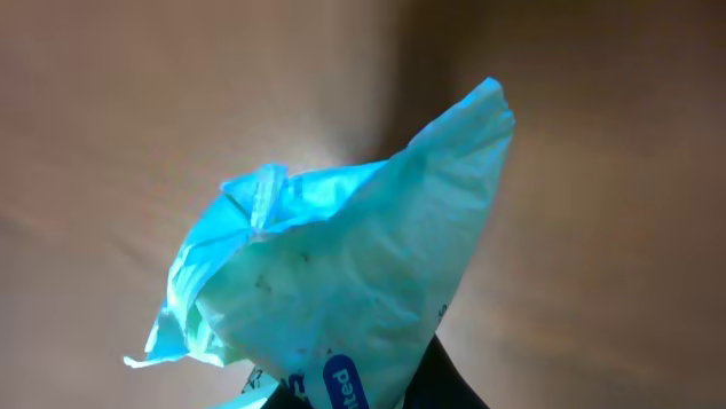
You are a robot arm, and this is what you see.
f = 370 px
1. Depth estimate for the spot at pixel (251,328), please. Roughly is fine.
3 inches
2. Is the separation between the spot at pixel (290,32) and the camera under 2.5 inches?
no
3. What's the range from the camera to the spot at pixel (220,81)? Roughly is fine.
6 inches
